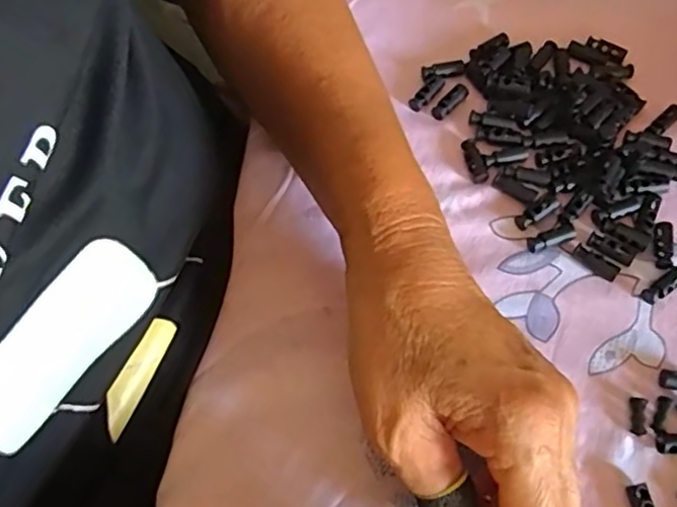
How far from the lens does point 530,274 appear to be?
323mm

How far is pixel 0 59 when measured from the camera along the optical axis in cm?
18.4

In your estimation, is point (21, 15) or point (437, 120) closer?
point (21, 15)

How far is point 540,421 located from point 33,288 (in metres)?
0.17

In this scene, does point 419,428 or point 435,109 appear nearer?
point 419,428

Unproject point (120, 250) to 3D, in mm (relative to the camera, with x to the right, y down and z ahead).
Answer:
(-80, -1, 244)

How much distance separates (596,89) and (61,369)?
308mm

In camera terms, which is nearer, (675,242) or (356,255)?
(356,255)

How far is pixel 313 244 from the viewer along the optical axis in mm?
334

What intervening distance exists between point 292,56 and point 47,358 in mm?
159

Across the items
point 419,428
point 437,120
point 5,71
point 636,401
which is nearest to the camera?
point 5,71

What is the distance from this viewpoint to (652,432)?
11.24 inches

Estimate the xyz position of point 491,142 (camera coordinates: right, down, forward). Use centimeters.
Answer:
(8.4, -6.1, 35.1)

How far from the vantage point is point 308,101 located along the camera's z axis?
282mm

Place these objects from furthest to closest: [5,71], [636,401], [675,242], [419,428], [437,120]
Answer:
[437,120] → [675,242] → [636,401] → [419,428] → [5,71]

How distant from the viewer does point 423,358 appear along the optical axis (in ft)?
0.73

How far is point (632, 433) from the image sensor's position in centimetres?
28.6

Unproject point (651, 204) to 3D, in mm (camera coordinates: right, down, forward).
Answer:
(164, -25, 328)

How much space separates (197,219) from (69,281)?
0.225 ft

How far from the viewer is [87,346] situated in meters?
0.25

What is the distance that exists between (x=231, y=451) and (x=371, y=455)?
0.06m

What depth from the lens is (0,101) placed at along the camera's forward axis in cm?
18.5

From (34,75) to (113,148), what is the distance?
41mm
